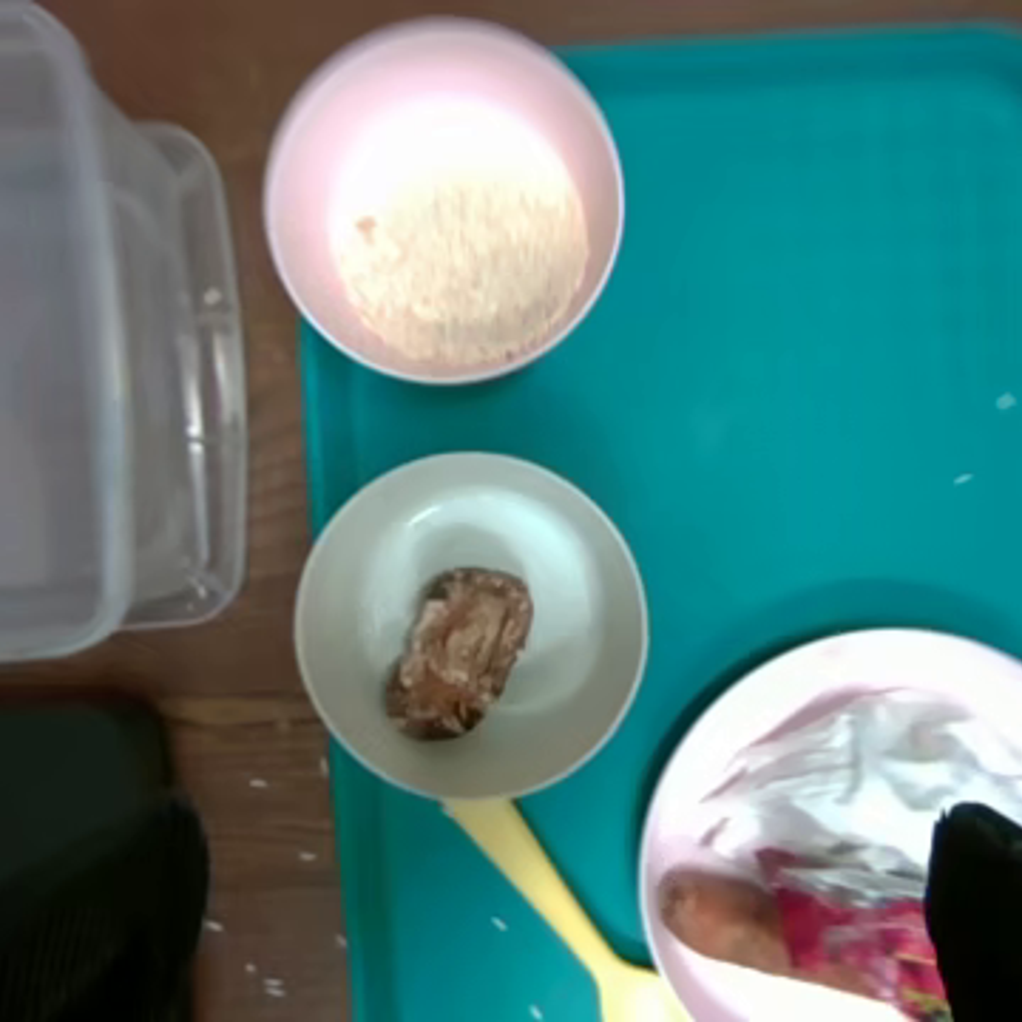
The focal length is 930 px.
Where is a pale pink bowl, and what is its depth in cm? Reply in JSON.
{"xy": [438, 61], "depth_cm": 31.3}
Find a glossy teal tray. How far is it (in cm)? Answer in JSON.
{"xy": [824, 401], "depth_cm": 35.7}
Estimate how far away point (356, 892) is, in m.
0.35
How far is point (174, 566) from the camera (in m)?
0.35
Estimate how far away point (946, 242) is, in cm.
35.5
